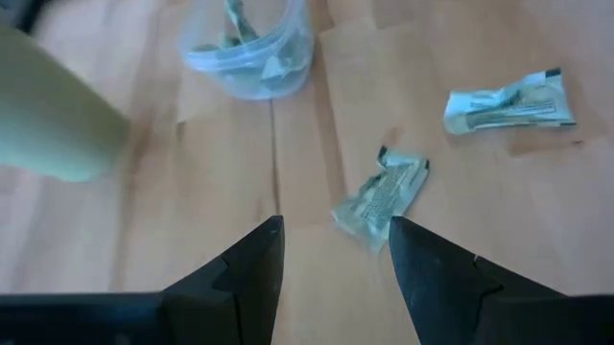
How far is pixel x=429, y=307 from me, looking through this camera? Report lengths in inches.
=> Its depth is about 3.1 inches.
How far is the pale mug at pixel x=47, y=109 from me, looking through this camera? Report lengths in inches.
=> Its depth is about 8.4 inches.
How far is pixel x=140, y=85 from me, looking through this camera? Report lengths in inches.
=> Its depth is about 11.4 inches.
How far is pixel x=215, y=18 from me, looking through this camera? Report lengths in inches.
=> Its depth is about 11.6 inches.
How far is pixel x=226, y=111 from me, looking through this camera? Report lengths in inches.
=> Its depth is about 9.4 inches.
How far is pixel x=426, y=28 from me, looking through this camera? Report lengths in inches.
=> Its depth is about 8.2 inches.
